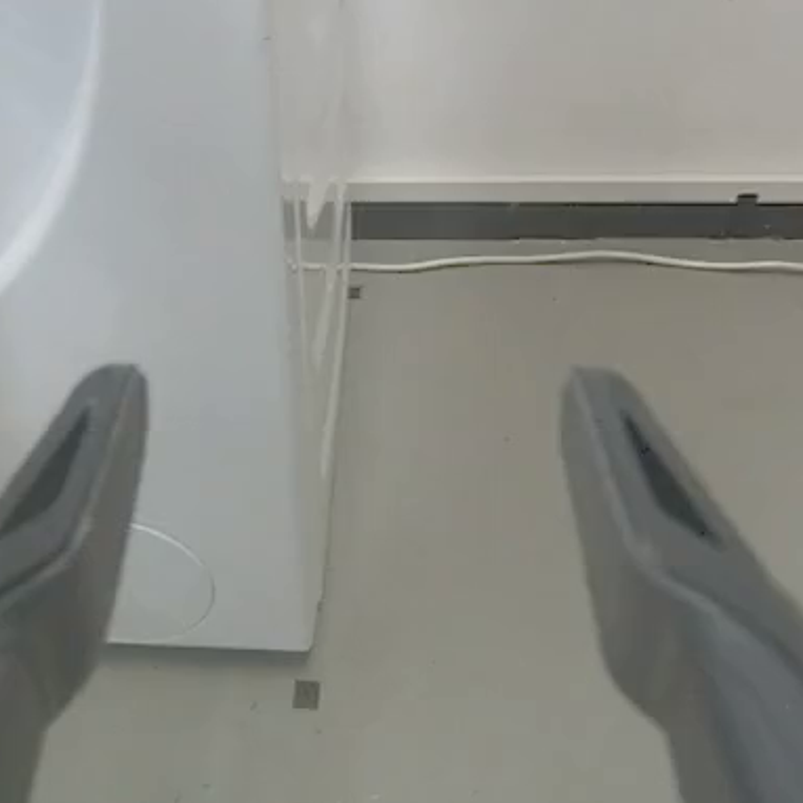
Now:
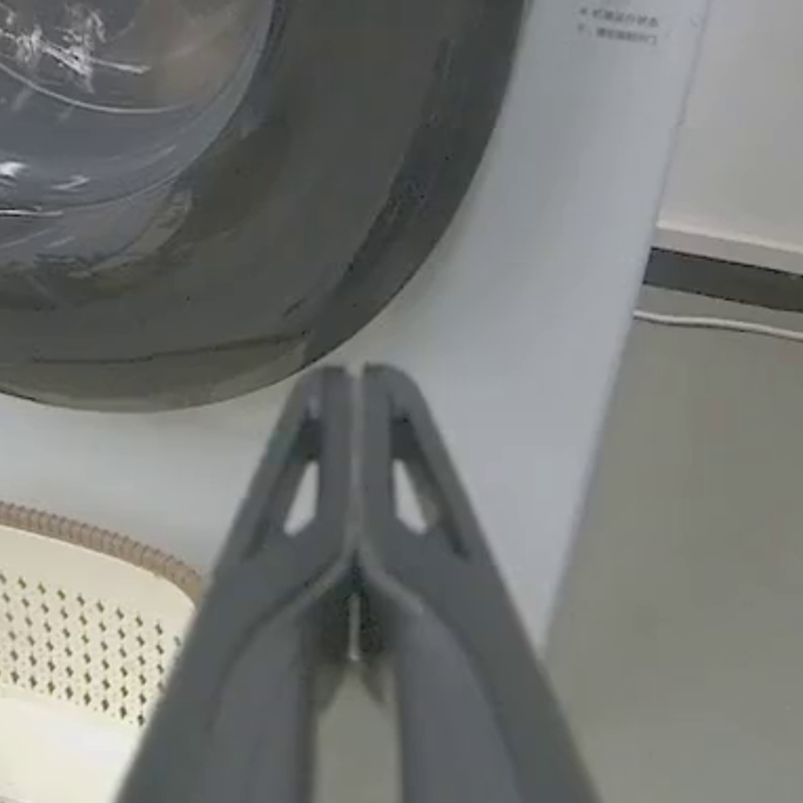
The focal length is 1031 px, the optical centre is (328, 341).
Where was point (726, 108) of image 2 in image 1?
[416, 58]
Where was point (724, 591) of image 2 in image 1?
[487, 502]
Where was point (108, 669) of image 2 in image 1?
out of view
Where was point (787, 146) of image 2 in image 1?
[479, 84]
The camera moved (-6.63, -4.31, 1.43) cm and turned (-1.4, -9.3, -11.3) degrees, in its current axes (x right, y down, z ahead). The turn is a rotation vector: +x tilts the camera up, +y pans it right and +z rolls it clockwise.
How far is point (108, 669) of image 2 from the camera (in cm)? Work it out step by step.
Match in image 1: out of view, so can't triangulate
Depth ≈ 61.7 cm
